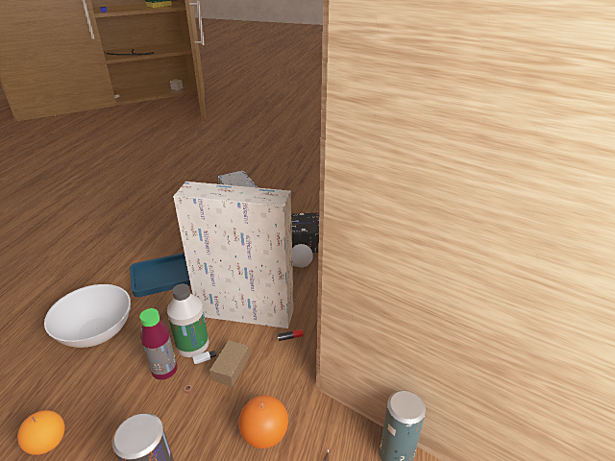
Query: how far away is the tray at x=159, y=275 from the box at x=230, y=363
(in centimetres)
Result: 35.1 centimeters.
Query: How far into the scene is the tray at x=159, y=275, counting from the camera? (in centimetres)
Result: 105.5 centimeters.
Query: How far off is the surface at x=124, y=312 from the bottle at x=158, y=345? (in centimetres)
Result: 20.3 centimeters.
Query: depth of the box at x=230, y=363 relative to the surface at x=467, y=231, how much more
(in centimetres)
Result: 33.2 centimeters.
Query: Please report the distance between the lens and the bottle at x=158, y=345. (in centimetres)
Result: 76.8 centimeters.
